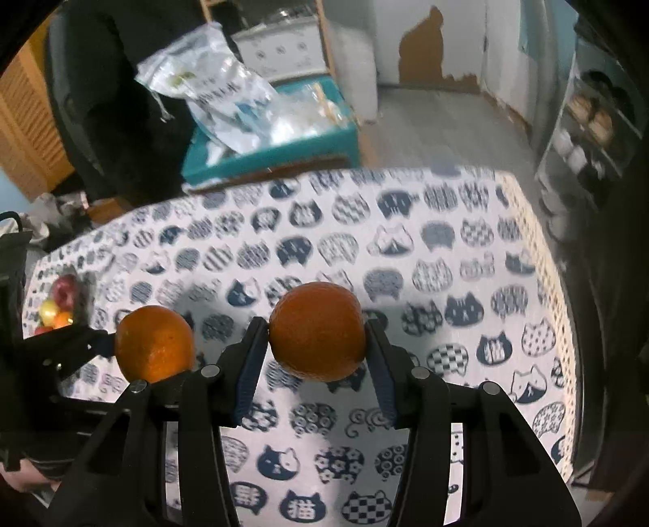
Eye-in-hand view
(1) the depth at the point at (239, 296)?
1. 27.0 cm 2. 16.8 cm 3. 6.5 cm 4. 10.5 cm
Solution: 1.
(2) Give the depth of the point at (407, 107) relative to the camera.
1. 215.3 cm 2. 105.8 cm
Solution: 2.
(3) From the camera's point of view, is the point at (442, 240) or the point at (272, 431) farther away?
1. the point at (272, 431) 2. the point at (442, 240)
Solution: 2.
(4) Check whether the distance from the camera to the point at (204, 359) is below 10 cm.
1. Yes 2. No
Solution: 2.
